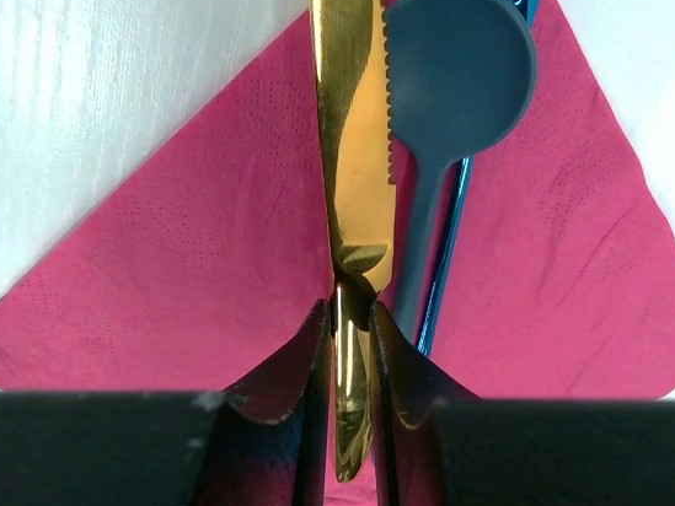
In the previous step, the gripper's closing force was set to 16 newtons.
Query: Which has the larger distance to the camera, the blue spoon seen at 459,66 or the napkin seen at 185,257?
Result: the napkin
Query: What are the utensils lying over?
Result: They are over a deep pink napkin spread on a white surface.
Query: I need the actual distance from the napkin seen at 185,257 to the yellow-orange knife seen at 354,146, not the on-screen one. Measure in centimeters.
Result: 6.6cm
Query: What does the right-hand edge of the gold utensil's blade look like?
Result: It has a row of small serrated teeth.
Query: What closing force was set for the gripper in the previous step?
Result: 16 newtons
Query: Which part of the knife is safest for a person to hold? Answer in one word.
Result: Handle
